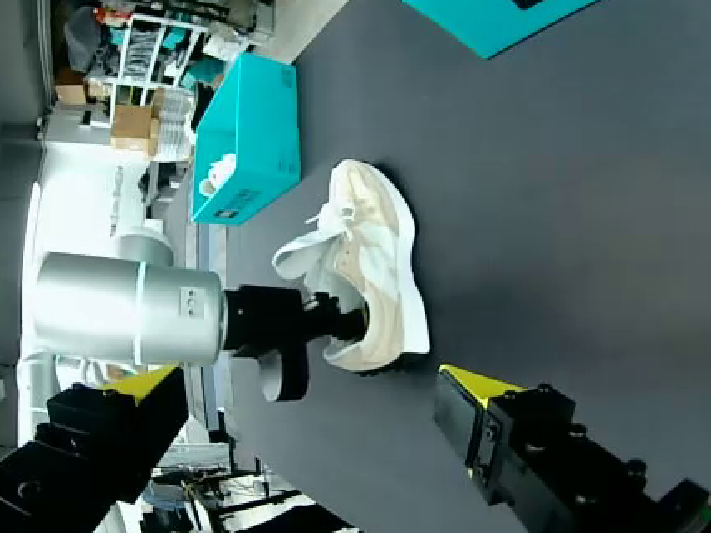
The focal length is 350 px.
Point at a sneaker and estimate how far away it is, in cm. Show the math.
Location: (353, 258)
Edge pixels: (324, 206), (406, 351)
Apparent span = sqrt((406 - 324)**2 + (351 - 206)**2) = 167 px
True span ~ 20.6 cm
Distance from the camera = focal length * true span / apparent span = 350 * 20.6 / 167 = 43.2 cm
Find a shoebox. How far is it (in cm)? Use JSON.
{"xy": [250, 125], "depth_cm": 64.7}
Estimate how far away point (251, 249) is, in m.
0.89
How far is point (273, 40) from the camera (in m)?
2.94
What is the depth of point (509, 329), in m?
0.31
